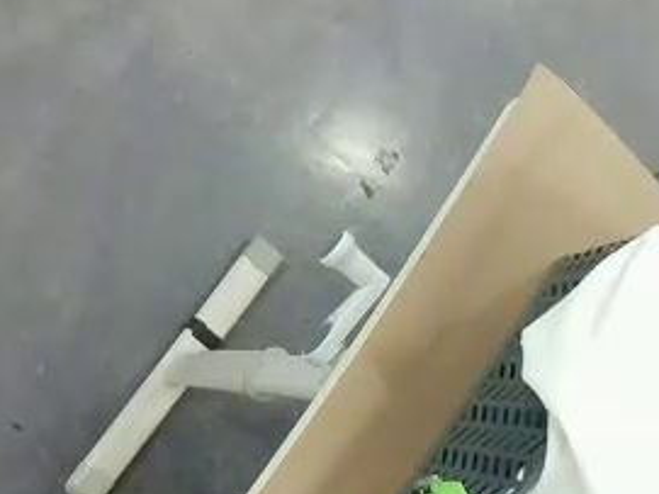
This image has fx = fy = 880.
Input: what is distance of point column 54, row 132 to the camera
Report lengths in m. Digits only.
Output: 1.35
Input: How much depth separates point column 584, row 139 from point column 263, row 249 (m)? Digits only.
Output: 0.80
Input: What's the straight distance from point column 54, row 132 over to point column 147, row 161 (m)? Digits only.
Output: 0.16
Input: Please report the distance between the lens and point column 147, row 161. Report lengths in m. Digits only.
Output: 1.41
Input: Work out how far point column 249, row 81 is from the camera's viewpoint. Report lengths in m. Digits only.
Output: 1.49
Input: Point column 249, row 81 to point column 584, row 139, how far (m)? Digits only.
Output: 0.93
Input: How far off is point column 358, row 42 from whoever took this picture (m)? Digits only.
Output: 1.59
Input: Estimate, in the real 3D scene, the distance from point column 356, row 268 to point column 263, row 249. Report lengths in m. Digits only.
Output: 0.18
